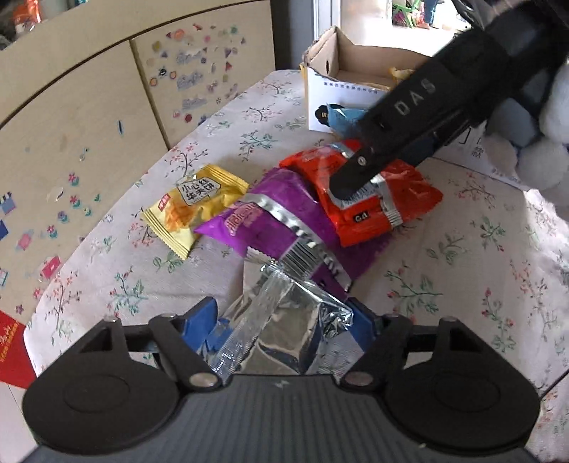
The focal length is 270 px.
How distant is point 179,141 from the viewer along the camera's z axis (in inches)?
11.60

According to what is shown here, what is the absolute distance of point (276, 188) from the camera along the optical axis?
0.16 metres

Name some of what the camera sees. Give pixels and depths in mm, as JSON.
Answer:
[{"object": "purple packet", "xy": [285, 210], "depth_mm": 157}, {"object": "floral tablecloth", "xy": [462, 271], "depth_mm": 166}, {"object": "yellow packet", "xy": [192, 207], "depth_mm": 206}, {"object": "red packet", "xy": [370, 214], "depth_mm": 158}, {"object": "sticker-covered cabinet", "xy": [107, 107], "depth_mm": 187}, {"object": "crumpled silver packet", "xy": [285, 331], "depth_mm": 129}]

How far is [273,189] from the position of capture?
0.16 metres

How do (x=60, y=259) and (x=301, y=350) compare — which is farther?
(x=60, y=259)

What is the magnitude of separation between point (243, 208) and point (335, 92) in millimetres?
154

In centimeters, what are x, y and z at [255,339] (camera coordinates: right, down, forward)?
(-1.3, 5.1, 12.7)

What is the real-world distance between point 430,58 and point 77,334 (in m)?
0.29

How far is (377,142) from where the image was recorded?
0.10 meters

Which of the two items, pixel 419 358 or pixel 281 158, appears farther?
pixel 281 158

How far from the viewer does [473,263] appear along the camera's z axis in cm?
16.8

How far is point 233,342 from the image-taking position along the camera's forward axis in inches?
4.98

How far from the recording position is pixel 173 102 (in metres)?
0.26

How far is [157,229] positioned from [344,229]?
0.15 m

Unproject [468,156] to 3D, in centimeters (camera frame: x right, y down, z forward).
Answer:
(19.4, -8.6, 21.5)

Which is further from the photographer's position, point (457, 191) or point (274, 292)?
point (457, 191)

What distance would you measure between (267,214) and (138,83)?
0.20 metres

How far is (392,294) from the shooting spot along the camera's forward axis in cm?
16.3
